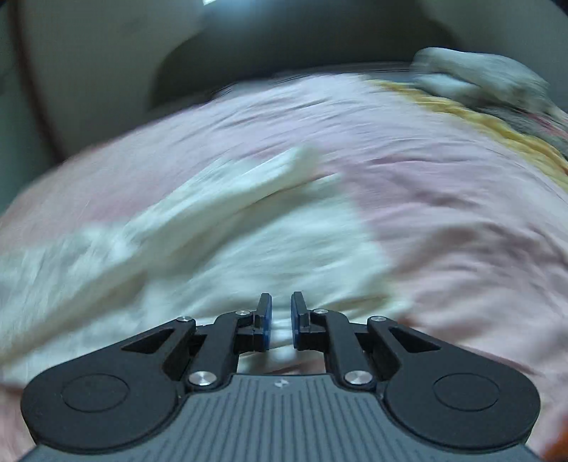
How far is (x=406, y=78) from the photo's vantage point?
0.953 metres

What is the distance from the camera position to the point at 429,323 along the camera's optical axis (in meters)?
0.156

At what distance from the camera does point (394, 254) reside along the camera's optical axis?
205mm

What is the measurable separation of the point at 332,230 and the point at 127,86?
1.572 meters

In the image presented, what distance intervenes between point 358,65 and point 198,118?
47.01 inches

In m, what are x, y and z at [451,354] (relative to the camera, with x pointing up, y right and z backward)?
(-0.032, 0.048, -0.058)

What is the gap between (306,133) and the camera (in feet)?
1.360

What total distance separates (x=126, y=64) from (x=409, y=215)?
63.88 inches

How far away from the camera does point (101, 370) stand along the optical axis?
5.1cm

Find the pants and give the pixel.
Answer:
[213, 242]

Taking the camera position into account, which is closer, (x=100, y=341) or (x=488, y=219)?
(x=100, y=341)

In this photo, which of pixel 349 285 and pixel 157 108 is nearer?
pixel 349 285

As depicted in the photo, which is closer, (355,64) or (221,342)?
(221,342)

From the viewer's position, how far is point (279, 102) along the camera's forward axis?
0.592 m

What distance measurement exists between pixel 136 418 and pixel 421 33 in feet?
6.746

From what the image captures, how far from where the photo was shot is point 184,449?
0.034 meters

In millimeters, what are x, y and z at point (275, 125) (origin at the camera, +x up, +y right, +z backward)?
(216, -12, -471)

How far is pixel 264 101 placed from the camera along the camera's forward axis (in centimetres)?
62.0
